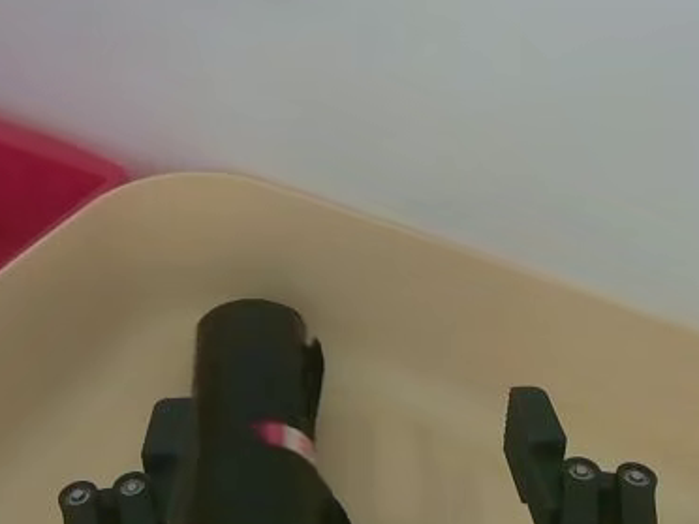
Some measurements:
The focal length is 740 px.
From the camera, how far is the surface at (49, 372)? Measure in centimeters. Format: JSON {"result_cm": 28.6}
If I'm looking through this camera, how far away is the bag at (250, 429)? Measure in centimeters. Format: JSON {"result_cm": 24.5}
What is the depth value of the surface at (562, 384)? Measure in centimeters. Format: JSON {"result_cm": 29.8}
